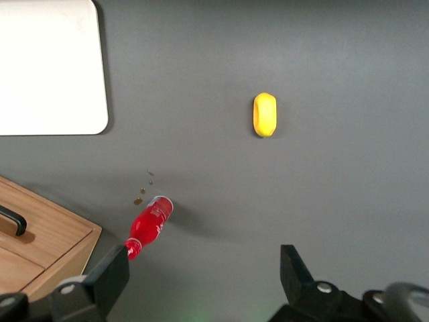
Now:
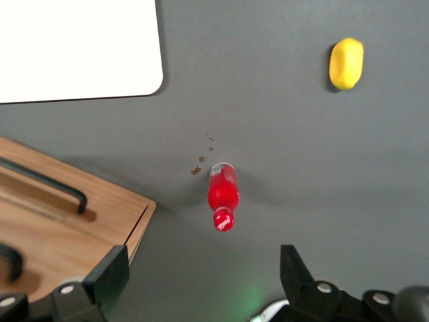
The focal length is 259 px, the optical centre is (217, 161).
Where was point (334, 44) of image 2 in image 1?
[255, 97]
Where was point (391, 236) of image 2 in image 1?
[326, 275]
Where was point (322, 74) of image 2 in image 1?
[247, 122]
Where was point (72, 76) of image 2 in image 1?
[33, 115]
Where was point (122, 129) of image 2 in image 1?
[74, 162]
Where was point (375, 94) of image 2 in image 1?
[297, 141]
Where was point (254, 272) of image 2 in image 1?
[194, 301]
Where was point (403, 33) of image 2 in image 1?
[318, 89]
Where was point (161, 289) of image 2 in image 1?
hidden
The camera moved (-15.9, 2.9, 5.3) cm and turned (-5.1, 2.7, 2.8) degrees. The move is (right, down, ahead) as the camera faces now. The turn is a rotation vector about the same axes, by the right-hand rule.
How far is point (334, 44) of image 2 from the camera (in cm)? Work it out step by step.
Match in image 1: (255, 97)
Lens distortion: small
Corrected for the turn = (255, 97) rotated by (5.1, -2.7, -2.8) degrees = (240, 71)
Parallax in x = 240 - 334 = -94 px
Pixels from centre = 240 - 217 = 23 px
Depth = (focal length * move right - pixels from centre * move ahead) / parallax = (259 * (-15.9) - 23 * 5.3) / (-94) = (-4118.1 - 121.9) / (-94) = -4240 / (-94) = 45.1 cm
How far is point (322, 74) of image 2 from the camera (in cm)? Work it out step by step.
Match in image 1: (247, 122)
Lens distortion: small
Corrected for the turn = (247, 122) rotated by (5.1, -2.7, -2.8) degrees = (233, 97)
Parallax in x = 233 - 322 = -89 px
Pixels from centre = 233 - 217 = 16 px
Depth = (focal length * move right - pixels from centre * move ahead) / parallax = (259 * (-15.9) - 16 * 5.3) / (-89) = (-4118.1 - 84.8) / (-89) = -4202.9 / (-89) = 47.2 cm
